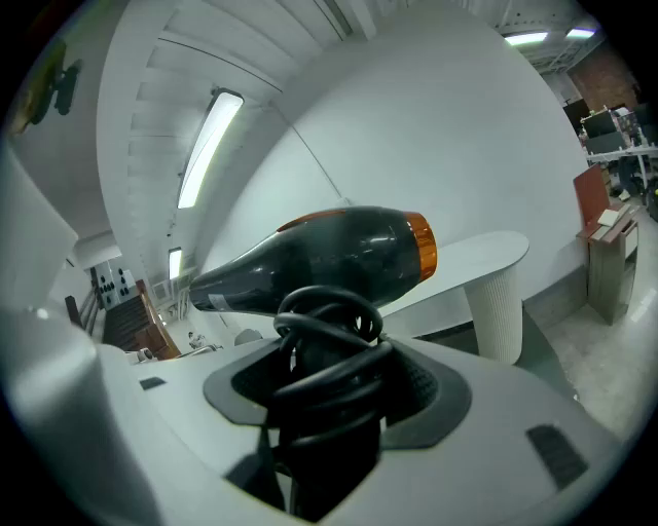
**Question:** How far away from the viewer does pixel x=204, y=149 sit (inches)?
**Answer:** Roughly 29.7 in

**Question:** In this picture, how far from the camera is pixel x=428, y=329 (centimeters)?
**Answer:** Roughly 106.6 cm

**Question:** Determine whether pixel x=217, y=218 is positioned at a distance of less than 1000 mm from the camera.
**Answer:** No

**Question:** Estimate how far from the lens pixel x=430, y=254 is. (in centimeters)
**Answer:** Roughly 10.0 cm

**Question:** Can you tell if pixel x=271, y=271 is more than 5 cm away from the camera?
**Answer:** Yes

